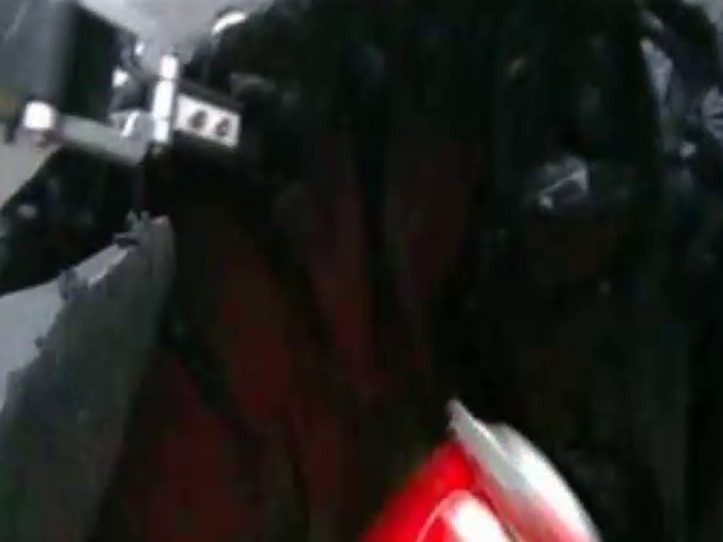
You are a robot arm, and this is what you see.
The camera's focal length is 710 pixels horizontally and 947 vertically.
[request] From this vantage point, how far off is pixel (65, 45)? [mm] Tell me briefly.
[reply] It's roughly 217mm from the lens.
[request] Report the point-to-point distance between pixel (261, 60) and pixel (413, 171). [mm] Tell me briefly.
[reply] Around 76mm.
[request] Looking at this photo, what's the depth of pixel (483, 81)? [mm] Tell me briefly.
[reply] That's 289mm.
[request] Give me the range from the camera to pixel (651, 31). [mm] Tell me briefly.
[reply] The depth is 230mm.
